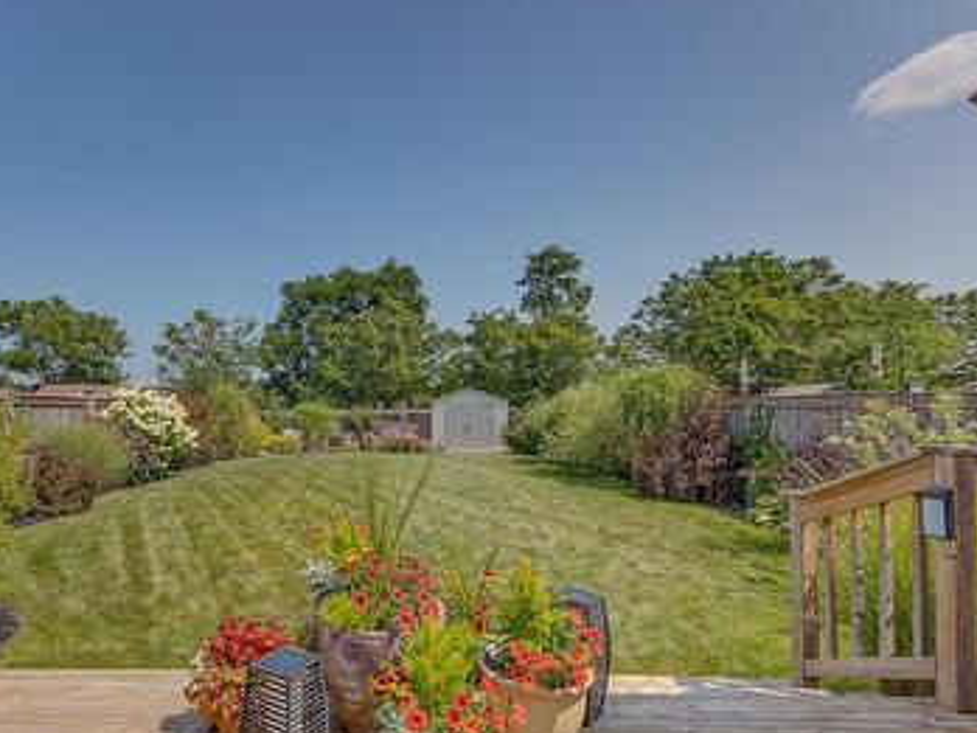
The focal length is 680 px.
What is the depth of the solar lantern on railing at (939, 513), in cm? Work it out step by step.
Opposite edges: (936, 485), (937, 540)
Real size ≈ 19.5 cm
Size in pixels = √((937 − 936)² + (540 − 485)²) = 55 px
Distance = focal length × real size ÷ size in pixels = 680 × 19.5 ÷ 55 = 241.1 cm
